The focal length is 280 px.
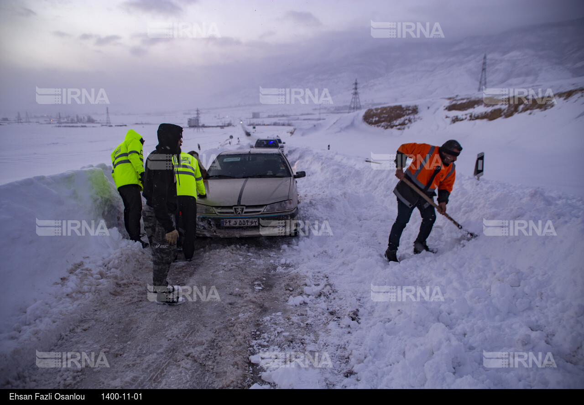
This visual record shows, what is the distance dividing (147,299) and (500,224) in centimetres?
482

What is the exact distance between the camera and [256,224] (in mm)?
4414

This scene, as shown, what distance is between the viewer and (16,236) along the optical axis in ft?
10.3

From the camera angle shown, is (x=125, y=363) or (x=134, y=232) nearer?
(x=125, y=363)

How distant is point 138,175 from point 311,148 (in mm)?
13783

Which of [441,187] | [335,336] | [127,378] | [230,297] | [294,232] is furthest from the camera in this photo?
[294,232]

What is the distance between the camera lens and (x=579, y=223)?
3.31m

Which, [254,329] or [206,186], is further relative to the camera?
[206,186]

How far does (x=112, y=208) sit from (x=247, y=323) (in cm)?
338

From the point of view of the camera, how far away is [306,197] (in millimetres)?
7500

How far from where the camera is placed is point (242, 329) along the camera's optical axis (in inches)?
108

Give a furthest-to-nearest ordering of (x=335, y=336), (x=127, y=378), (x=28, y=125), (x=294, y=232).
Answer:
1. (x=28, y=125)
2. (x=294, y=232)
3. (x=335, y=336)
4. (x=127, y=378)

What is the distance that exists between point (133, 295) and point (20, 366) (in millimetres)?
1132

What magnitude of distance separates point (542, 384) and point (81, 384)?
3.44m

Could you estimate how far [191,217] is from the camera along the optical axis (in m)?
4.13

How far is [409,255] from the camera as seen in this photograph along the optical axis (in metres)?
4.22

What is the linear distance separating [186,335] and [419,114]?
29217 mm

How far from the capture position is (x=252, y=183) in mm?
5109

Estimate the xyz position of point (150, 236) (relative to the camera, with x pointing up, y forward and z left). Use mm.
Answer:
(-409, 3301, 1677)

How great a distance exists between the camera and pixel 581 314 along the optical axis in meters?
2.43

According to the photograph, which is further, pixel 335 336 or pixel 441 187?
pixel 441 187

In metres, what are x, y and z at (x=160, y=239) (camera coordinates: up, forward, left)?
(-0.40, 3.06, 1.45)

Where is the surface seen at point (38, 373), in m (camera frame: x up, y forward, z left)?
(-1.36, 2.20, 2.01)
